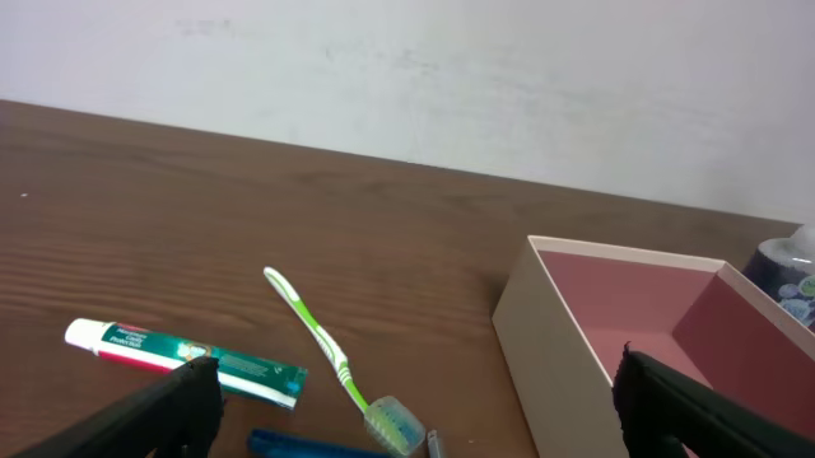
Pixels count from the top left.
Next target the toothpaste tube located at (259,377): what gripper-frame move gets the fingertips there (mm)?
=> left 95 / down 125 / forward 121
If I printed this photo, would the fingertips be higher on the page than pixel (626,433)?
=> yes
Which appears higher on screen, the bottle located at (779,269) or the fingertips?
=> the bottle located at (779,269)
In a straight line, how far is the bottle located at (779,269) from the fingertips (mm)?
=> 438
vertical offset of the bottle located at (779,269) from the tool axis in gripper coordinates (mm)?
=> down 124
